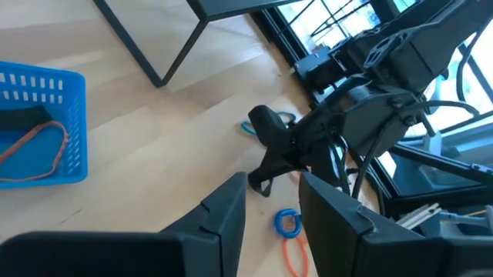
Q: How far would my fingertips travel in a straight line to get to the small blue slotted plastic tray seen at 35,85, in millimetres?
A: 271 millimetres
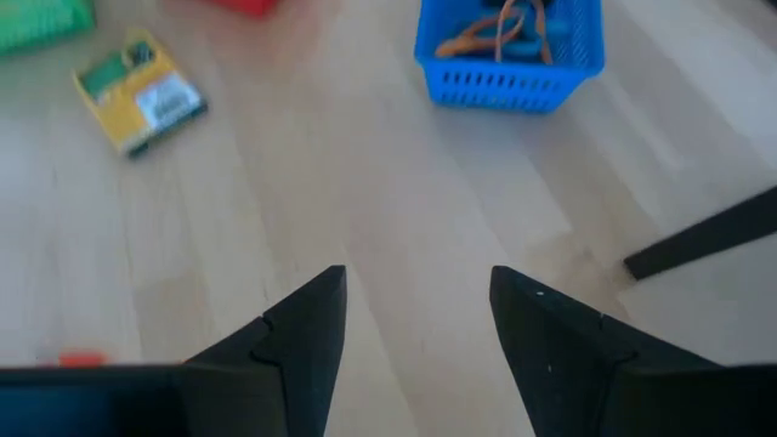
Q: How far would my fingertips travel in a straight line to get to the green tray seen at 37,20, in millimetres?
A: 417 millimetres
